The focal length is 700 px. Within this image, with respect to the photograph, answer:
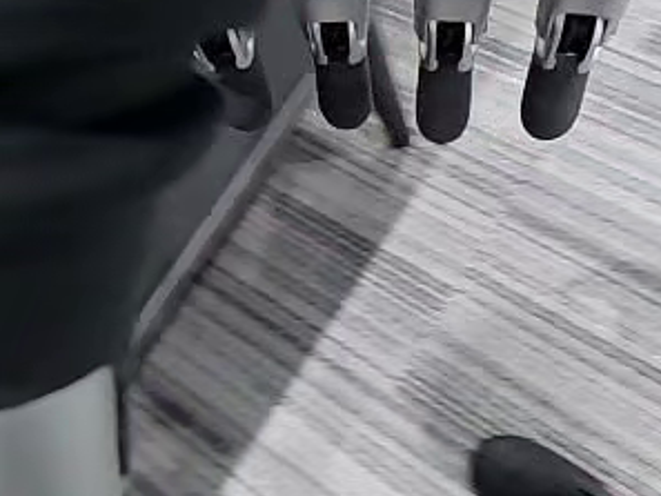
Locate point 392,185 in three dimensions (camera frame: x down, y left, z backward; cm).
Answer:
(-5.8, -5.9, -66.0)

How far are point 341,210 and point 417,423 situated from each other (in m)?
0.213

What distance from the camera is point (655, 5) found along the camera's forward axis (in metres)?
0.642

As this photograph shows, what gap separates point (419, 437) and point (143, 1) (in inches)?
21.61

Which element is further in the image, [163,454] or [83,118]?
[163,454]

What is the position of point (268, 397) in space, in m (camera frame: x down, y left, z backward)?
(0.134, 0.055, -0.625)

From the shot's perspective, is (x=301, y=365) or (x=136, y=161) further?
(x=301, y=365)

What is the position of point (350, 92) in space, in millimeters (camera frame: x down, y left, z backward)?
(-42, -6, -195)

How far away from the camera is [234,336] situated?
0.655 m

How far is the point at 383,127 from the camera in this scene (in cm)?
68.5

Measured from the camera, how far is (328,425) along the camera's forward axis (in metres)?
0.599

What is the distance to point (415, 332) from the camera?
0.604 m

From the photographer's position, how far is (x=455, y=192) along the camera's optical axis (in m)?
0.638

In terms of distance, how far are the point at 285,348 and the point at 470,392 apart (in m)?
0.172

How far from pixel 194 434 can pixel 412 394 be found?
0.202 m

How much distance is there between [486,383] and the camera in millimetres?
570

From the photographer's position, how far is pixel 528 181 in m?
0.621

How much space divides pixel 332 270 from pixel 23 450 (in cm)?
58.0

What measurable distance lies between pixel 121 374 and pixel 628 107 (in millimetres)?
625

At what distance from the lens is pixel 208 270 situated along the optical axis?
2.258 ft

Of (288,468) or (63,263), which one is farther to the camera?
(288,468)
